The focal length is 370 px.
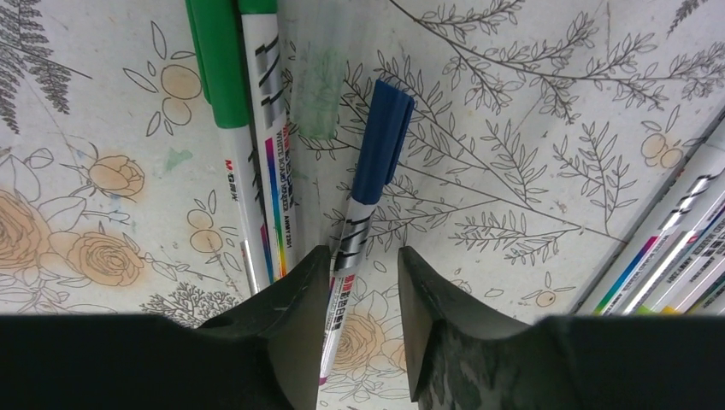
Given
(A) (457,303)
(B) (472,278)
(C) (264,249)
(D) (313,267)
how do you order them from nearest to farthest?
(A) (457,303), (D) (313,267), (C) (264,249), (B) (472,278)

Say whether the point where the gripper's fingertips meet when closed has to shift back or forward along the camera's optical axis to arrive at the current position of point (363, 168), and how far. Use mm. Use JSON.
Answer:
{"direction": "back", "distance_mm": 23}

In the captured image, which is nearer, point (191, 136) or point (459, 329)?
point (459, 329)

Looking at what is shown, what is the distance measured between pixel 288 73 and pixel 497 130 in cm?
7.4

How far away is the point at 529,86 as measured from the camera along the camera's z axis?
0.409ft

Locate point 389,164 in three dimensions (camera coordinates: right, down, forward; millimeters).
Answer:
(8, -15, 127)

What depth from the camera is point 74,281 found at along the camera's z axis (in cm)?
15.2

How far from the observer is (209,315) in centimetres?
16.4

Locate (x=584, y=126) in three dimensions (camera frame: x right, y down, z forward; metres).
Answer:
(0.079, -0.030, 0.132)

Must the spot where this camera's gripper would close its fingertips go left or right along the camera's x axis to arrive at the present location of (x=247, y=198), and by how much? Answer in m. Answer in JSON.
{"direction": "left", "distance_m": 0.040}

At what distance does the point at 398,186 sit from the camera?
0.458ft

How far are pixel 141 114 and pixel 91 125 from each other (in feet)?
0.06

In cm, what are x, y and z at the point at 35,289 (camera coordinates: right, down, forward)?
(-13.8, 3.4, 15.3)

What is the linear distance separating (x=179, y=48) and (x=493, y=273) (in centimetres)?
14.6

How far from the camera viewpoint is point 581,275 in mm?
164

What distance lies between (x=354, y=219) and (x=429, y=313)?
0.06 m

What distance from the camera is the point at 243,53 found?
0.11 m

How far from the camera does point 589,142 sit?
0.14m

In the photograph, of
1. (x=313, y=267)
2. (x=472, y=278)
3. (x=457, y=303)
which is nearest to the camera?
(x=457, y=303)

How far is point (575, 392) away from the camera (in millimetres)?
30

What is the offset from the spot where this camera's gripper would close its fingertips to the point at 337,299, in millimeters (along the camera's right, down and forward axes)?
(-11, 19, 5)

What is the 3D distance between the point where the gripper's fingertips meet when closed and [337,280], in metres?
0.01

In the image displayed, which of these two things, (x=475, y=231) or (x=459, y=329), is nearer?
(x=459, y=329)

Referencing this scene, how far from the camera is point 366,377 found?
187mm

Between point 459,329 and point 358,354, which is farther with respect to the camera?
point 358,354

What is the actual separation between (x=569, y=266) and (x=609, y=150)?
0.05 metres

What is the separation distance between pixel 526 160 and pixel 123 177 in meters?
0.15
